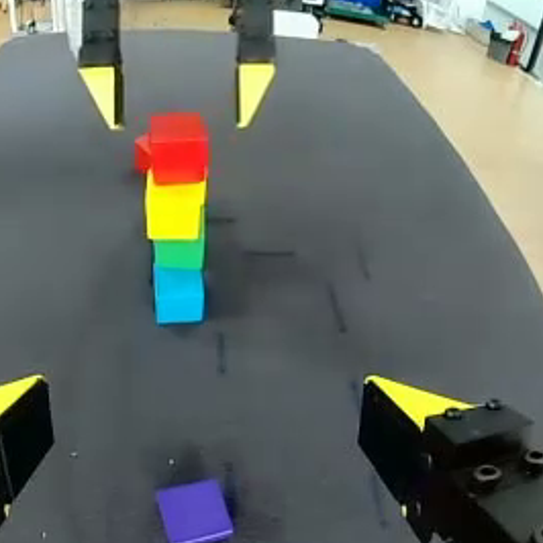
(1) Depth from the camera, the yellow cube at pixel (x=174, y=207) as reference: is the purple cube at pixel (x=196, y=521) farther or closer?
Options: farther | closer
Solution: closer
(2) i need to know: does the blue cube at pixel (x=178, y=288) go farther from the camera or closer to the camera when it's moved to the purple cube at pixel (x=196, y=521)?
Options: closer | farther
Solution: closer
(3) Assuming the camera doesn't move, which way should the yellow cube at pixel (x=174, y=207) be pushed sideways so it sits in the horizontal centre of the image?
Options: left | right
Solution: right
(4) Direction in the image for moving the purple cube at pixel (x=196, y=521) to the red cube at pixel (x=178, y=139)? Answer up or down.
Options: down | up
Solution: up
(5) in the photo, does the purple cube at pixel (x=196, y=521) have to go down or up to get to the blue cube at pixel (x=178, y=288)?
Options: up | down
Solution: up
